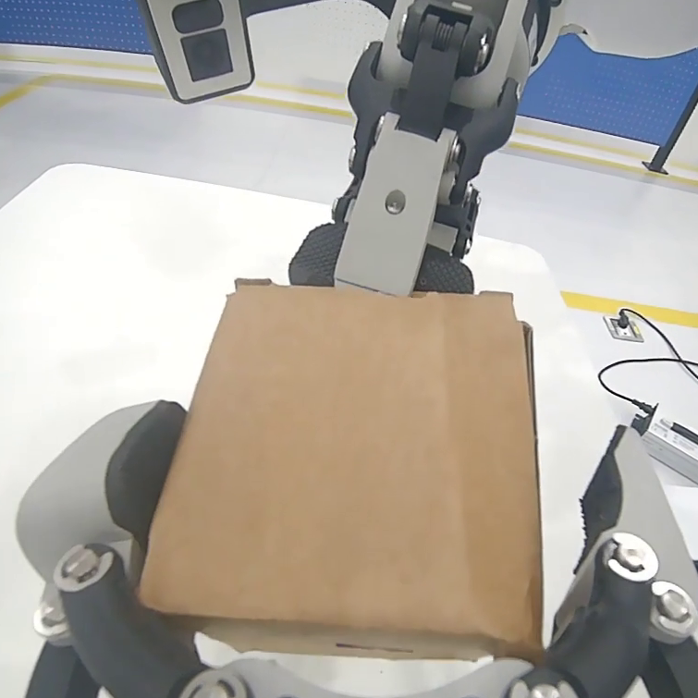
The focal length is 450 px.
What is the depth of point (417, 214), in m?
0.123
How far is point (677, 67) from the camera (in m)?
2.333
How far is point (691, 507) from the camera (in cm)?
65.5
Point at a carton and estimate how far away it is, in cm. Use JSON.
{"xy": [358, 487], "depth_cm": 9.6}
